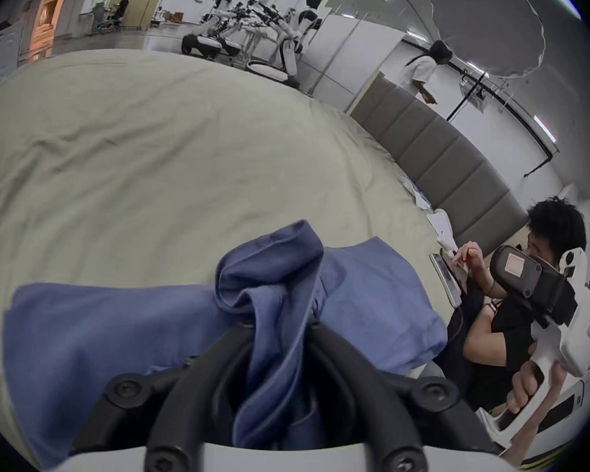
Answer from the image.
viewer distance to pixel <238, 87>: 0.469 metres
pixel <308, 130> z distance from camera: 0.486 metres
pixel <121, 330> distance from pixel <302, 152>: 0.385 metres
distance from camera to pixel <354, 93>: 2.245 metres
pixel <354, 204> camera depth: 0.352 metres
